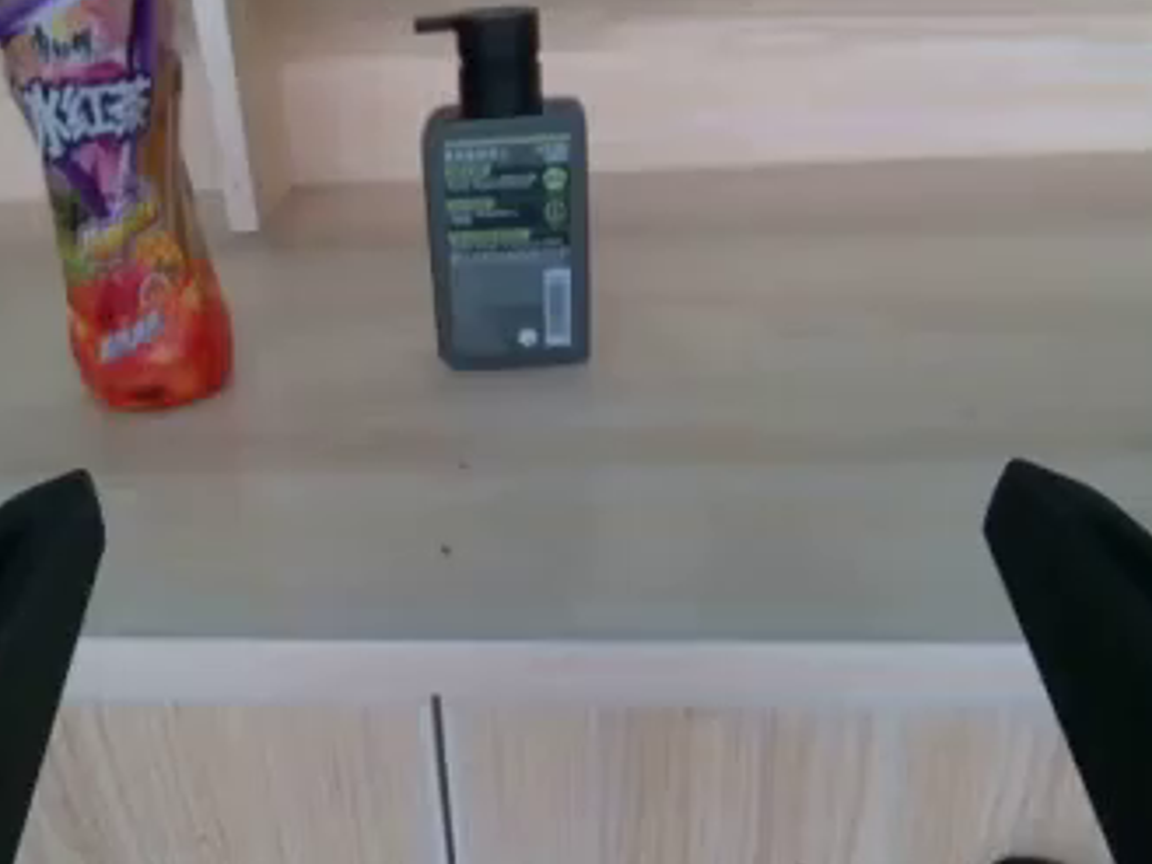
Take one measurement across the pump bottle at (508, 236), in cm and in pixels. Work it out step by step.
Physical size ~ 13.5 cm
Edge pixels: (497, 7), (515, 367)
Size in pixels = sqrt((515 - 497)**2 + (367 - 7)**2) = 360 px
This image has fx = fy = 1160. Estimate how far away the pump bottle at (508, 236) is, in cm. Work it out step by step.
Depth = focal length * physical size / size in pixels = 1160 * 13.5 / 360 = 43.5 cm
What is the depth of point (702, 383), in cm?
46.1
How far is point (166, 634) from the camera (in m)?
0.338
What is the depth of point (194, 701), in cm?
33.1
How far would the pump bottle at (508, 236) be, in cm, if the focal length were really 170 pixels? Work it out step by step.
Depth = focal length * physical size / size in pixels = 170 * 13.5 / 360 = 6.4 cm
